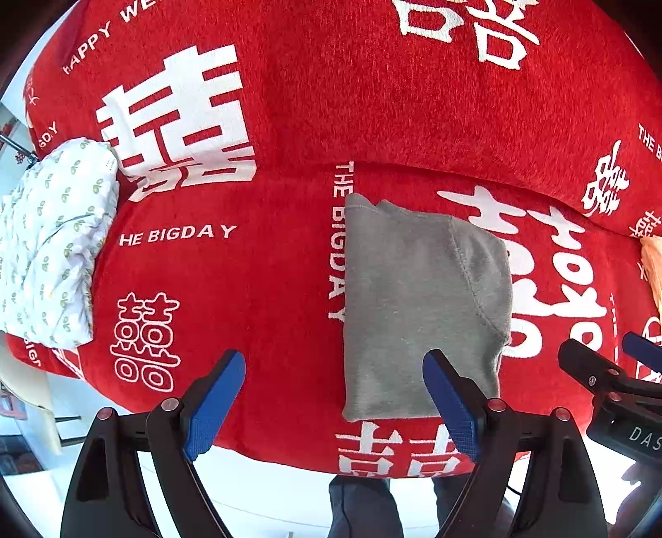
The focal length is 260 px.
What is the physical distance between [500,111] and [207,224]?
21.90 inches

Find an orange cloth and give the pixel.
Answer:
(653,264)

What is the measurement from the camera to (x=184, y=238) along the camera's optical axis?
1.434 feet

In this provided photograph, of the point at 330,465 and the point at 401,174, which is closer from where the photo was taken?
the point at 330,465

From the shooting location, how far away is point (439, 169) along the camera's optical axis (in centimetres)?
41.5

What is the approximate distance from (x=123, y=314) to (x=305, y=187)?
1.495 ft

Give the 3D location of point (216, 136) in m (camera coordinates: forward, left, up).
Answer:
(0.396, 0.219, 0.274)

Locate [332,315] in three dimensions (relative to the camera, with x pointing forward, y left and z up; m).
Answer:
(0.368, -0.002, -0.052)

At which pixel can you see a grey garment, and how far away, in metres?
[418,306], 0.309 metres

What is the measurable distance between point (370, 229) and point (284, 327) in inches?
7.62

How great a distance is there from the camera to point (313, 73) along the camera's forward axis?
0.964 ft

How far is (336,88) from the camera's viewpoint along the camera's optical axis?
1.007 ft

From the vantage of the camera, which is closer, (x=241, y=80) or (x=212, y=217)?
(x=241, y=80)

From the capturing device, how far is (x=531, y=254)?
368 mm

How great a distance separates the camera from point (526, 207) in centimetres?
40.6

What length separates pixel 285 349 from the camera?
371 millimetres

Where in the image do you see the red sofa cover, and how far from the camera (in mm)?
(256, 281), 417 mm

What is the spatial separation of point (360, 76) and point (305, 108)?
10.8 centimetres

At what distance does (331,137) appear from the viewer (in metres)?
0.39

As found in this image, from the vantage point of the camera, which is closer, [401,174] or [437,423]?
[437,423]
